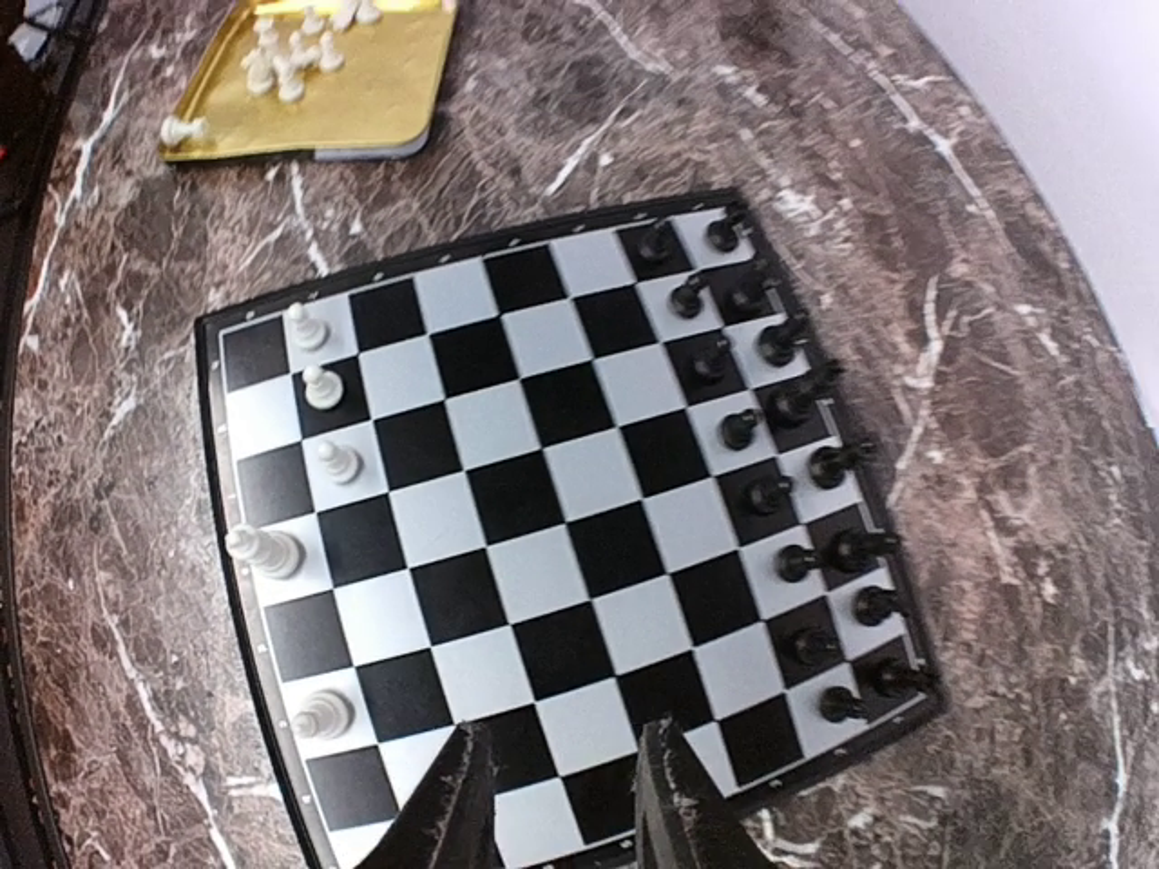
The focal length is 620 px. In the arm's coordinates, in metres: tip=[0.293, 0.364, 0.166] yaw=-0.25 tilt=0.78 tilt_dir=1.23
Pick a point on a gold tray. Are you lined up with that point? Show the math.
Gold tray: at (363, 109)
Where the gripper would land, going straight down: (532, 689)
Gap right in the picture ≈ -0.106 m
Gap up in the picture ≈ 0.304 m
Picture right, in the arm's axes = (cos(yaw), sin(yaw)) = (cos(-0.25), sin(-0.25)) = (0.969, -0.247)
Picture up, in the arm's axes = (-sin(yaw), cos(yaw)) = (0.247, 0.969)
Move = gap right × picture right + gap up × picture up = -0.106 × (0.969, -0.247) + 0.304 × (0.247, 0.969) = (-0.028, 0.321) m
New position = tip + move = (0.293, 0.364) + (-0.028, 0.321) = (0.265, 0.685) m
Length of the move = √((-0.028)² + 0.321²) = 0.322 m
Lined up (within 0.02 m)? 0.322 ≥ 0.02, so no
